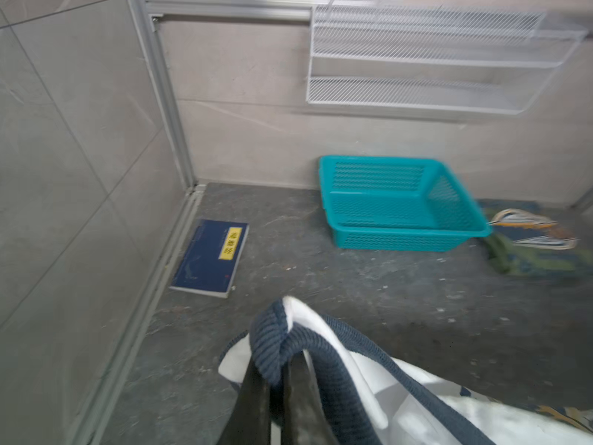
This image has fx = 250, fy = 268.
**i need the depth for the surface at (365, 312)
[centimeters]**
About 53.1 cm.

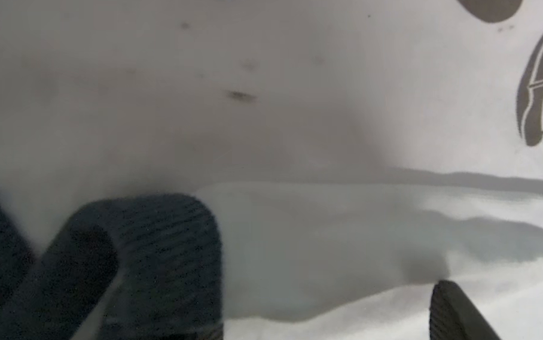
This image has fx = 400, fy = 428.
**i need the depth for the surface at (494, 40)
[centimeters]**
About 9.8 cm.

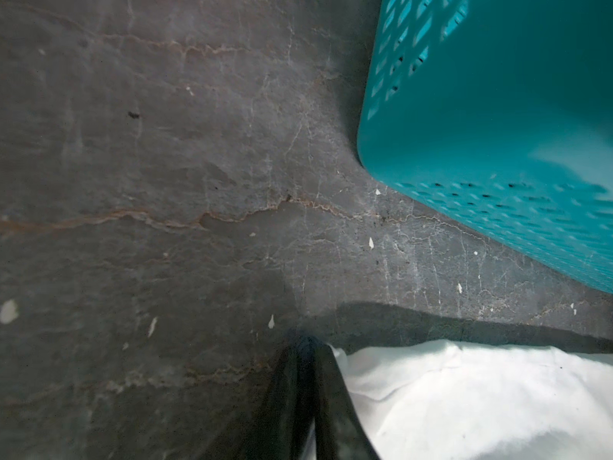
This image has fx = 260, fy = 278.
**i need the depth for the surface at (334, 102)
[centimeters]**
About 12.0 cm.

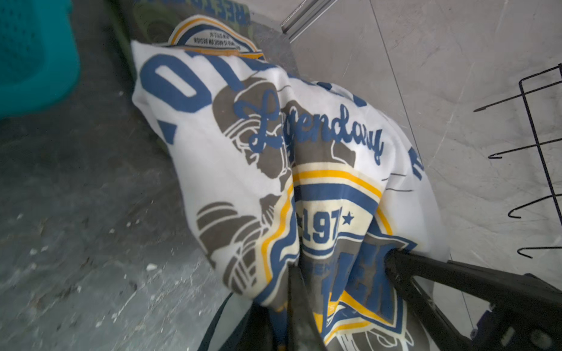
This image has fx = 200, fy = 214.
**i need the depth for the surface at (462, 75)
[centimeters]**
About 36.1 cm.

